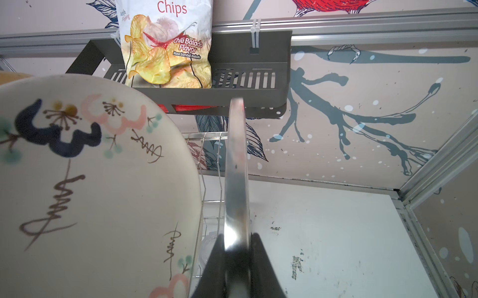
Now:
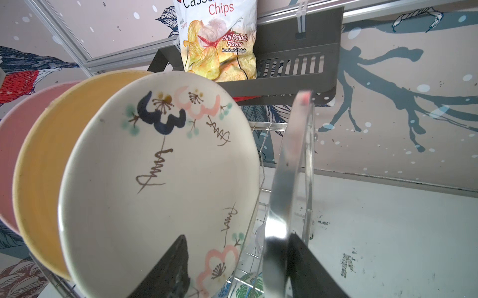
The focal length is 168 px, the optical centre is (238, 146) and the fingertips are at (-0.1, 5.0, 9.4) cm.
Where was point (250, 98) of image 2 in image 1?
[203, 108]
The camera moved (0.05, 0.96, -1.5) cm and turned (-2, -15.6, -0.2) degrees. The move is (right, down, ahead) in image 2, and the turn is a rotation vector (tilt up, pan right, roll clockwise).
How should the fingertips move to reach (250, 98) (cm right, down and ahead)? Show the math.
Same point in image 1: (203, 108)
Lens distortion: small
With the camera's turn undone = (203, 108) rotated by (2, 15.6, 0.2) degrees = (249, 102)
Parallax in y = 102 − 98 = 4 px, too small to triangulate
Depth ≈ 30.4 cm
Right of the camera ≈ 2.2 cm
Down from the camera ≈ -8.1 cm
Offset = (right, down, depth) − fingertips = (2.2, -8.1, 30.4) − (-0.1, 5.0, 9.4) = (2.3, -13.1, 21.0) cm
Between the fingers? no
